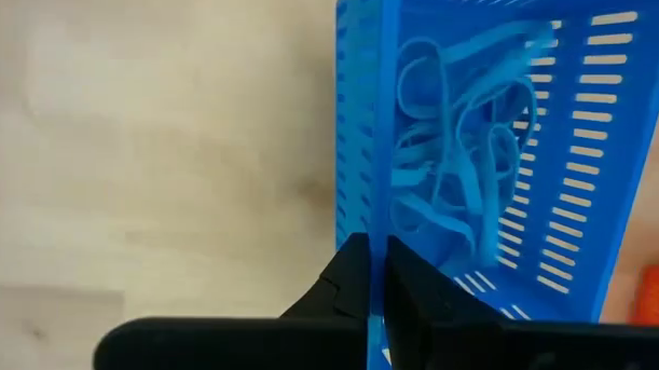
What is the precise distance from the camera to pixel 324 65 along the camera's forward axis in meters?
0.20

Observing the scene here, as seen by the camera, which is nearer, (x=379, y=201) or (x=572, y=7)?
(x=379, y=201)

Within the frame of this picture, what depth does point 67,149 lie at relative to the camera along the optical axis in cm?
17.9

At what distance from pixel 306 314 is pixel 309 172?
0.535 ft

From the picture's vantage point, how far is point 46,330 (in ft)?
0.68

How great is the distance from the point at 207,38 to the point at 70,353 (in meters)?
0.21

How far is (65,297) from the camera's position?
0.672 ft

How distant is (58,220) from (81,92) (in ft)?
0.23

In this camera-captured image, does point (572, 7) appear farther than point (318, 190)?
No

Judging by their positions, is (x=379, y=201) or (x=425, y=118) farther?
(x=425, y=118)

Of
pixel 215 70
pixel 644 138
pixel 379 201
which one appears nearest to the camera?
pixel 379 201

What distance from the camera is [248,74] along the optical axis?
191 millimetres

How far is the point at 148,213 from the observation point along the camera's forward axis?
201 millimetres

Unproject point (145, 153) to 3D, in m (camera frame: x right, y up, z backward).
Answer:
(-0.100, 0.017, -0.190)

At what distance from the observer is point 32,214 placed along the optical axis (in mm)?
185

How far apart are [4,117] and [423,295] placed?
8.17 inches

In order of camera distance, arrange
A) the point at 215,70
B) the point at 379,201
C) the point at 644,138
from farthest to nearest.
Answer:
1. the point at 215,70
2. the point at 644,138
3. the point at 379,201

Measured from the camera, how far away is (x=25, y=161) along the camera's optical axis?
17.6cm

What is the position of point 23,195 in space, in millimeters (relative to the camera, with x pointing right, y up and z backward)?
(-158, -6, -181)

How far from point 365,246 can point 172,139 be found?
5.62 inches

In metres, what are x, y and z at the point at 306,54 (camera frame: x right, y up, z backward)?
(-0.013, 0.073, -0.195)

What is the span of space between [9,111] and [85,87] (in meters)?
0.04

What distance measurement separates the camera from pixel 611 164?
0.15 meters
